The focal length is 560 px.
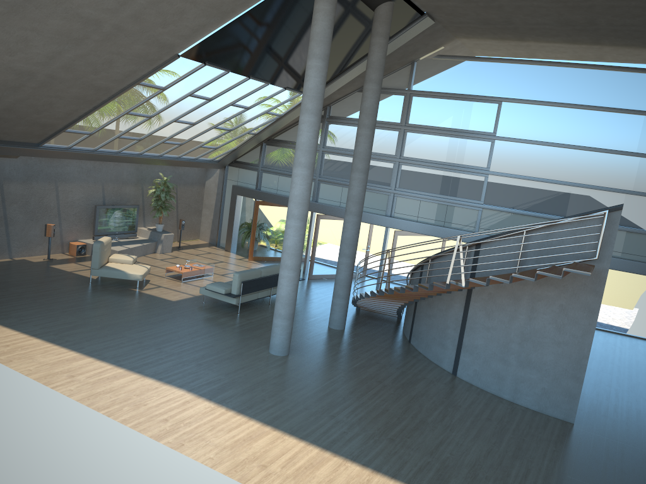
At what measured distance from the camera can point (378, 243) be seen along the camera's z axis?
25.9m

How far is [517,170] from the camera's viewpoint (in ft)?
46.6

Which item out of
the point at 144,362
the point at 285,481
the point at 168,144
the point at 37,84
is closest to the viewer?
the point at 285,481

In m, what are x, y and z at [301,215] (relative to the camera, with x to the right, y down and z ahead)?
(-0.38, -0.47, 9.89)

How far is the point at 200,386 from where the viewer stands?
8601 mm

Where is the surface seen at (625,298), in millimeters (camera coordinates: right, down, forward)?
(11326, 2114, 20946)

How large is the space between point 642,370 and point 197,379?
985cm

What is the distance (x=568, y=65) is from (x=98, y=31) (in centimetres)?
1056

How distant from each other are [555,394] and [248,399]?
16.5ft

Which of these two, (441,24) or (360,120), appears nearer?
(360,120)

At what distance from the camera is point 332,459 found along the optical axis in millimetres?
7049

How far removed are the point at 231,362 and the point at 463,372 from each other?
168 inches

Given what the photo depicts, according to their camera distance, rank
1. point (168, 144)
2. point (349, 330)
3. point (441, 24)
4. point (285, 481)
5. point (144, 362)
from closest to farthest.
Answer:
point (285, 481) < point (144, 362) < point (349, 330) < point (441, 24) < point (168, 144)

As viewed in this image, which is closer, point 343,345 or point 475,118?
point 343,345

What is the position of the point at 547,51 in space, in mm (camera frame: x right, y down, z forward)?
(5800, -4919, 14467)

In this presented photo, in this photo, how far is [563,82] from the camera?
1365 centimetres

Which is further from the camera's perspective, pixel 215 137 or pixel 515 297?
pixel 215 137

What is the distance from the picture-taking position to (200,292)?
12834 millimetres

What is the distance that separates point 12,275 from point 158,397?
7036 mm

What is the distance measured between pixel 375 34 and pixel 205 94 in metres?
4.26

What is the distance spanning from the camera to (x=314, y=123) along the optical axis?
9.64 m

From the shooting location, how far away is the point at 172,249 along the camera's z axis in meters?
18.2

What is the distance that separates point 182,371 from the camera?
29.6ft
